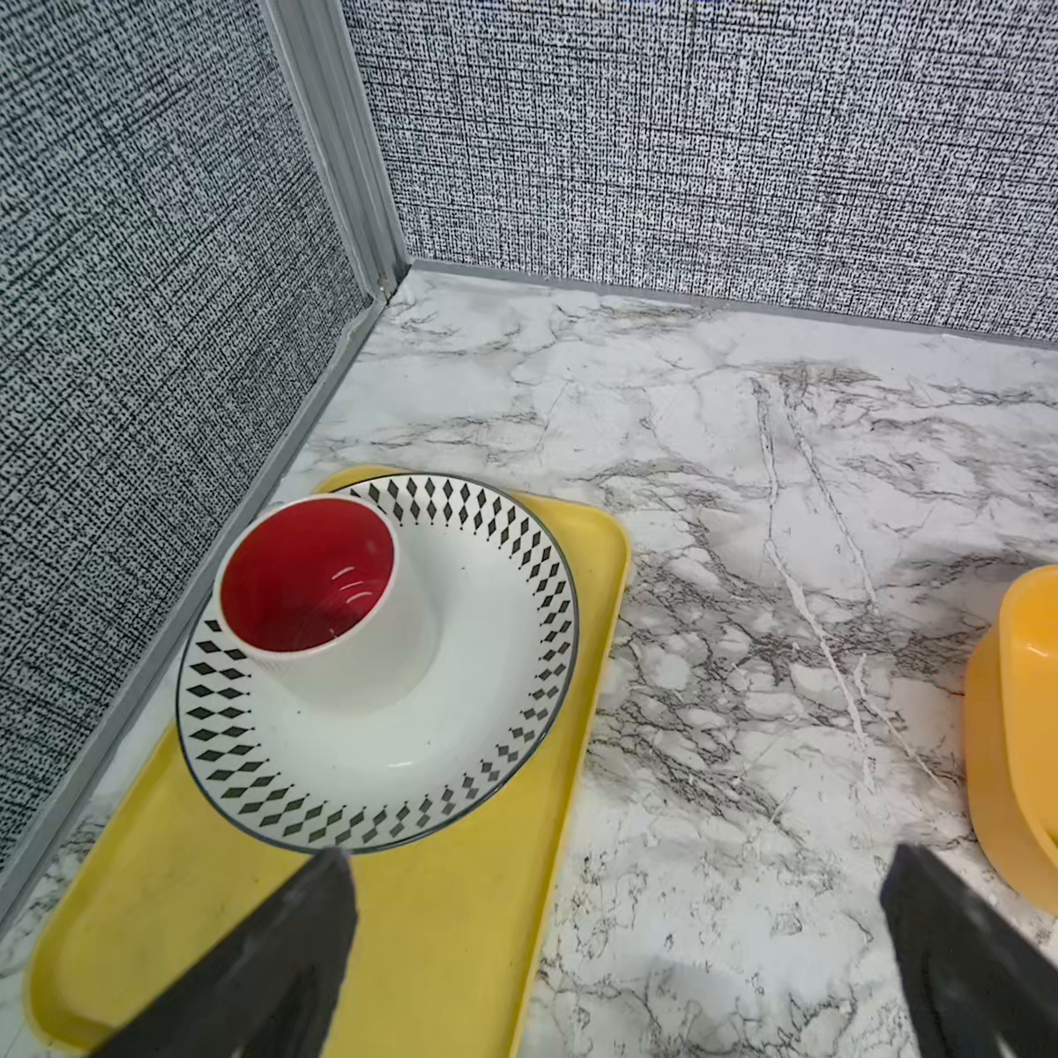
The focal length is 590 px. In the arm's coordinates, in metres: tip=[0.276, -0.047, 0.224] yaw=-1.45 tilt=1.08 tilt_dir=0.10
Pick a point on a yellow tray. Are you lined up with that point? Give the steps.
Yellow tray: at (463, 914)
Where the gripper would land, going straight down: (592, 946)
Offset right in the picture ≈ -0.060 m
Offset up in the picture ≈ 0.012 m
Picture right, in the arm's axes = (cos(yaw), sin(yaw)) = (cos(-1.45), sin(-1.45)) = (0.121, -0.993)
Picture up, in the arm's axes = (-sin(yaw), cos(yaw)) = (0.993, 0.121)
Move = offset right × picture right + offset up × picture up = -0.060 × (0.121, -0.993) + 0.012 × (0.993, 0.121) = (0.005, 0.061) m
New position = tip + move = (0.276, -0.047) + (0.005, 0.061) = (0.281, 0.014) m
Distance to move = √(0.005² + 0.061²) = 0.061 m
Lined up (within 0.02 m)? 0.061 ≥ 0.02, so no
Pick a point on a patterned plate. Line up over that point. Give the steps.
Patterned plate: at (480, 751)
Where the gripper would land, going straight down: (592, 946)
Offset right in the picture ≈ -0.057 m
Offset up in the picture ≈ 0.077 m
Picture right, in the arm's axes = (cos(yaw), sin(yaw)) = (cos(-1.45), sin(-1.45)) = (0.121, -0.993)
Picture up, in the arm's axes = (-sin(yaw), cos(yaw)) = (0.993, 0.121)
Move = offset right × picture right + offset up × picture up = -0.057 × (0.121, -0.993) + 0.077 × (0.993, 0.121) = (0.070, 0.066) m
New position = tip + move = (0.276, -0.047) + (0.070, 0.066) = (0.346, 0.019) m
Distance to move = √(0.070² + 0.066²) = 0.096 m
Lined up already (within 0.02 m)? 0.096 ≥ 0.02, so no
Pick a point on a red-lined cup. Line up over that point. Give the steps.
Red-lined cup: at (309, 588)
Where the gripper would land, going straight down: (592, 946)
Offset right in the picture ≈ -0.149 m
Offset up in the picture ≈ 0.144 m
Picture right, in the arm's axes = (cos(yaw), sin(yaw)) = (cos(-1.45), sin(-1.45)) = (0.121, -0.993)
Picture up, in the arm's axes = (-sin(yaw), cos(yaw)) = (0.993, 0.121)
Move = offset right × picture right + offset up × picture up = -0.149 × (0.121, -0.993) + 0.144 × (0.993, 0.121) = (0.125, 0.165) m
New position = tip + move = (0.276, -0.047) + (0.125, 0.165) = (0.401, 0.118) m
Distance to move = √(0.125² + 0.165²) = 0.207 m
Lined up already (within 0.02 m)? 0.207 ≥ 0.02, so no
